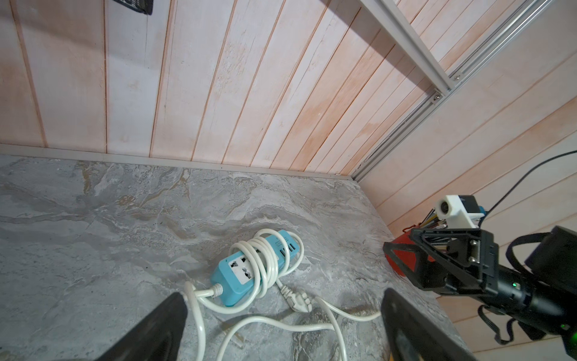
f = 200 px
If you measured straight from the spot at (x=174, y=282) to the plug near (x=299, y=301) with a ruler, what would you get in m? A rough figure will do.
roughly 0.20 metres
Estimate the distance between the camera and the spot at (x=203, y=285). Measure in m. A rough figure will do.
roughly 0.29 metres
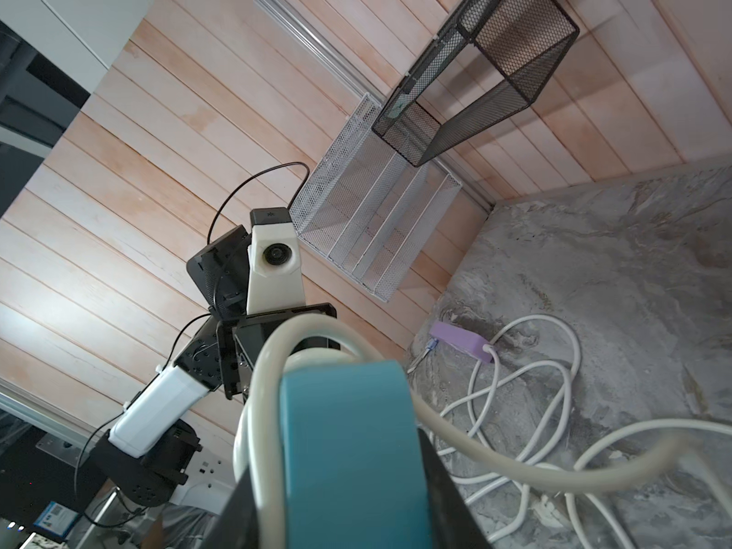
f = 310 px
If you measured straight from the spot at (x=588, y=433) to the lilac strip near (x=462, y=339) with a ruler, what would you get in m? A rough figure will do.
roughly 0.22 metres
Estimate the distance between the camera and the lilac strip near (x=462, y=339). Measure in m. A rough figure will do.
roughly 0.56 metres
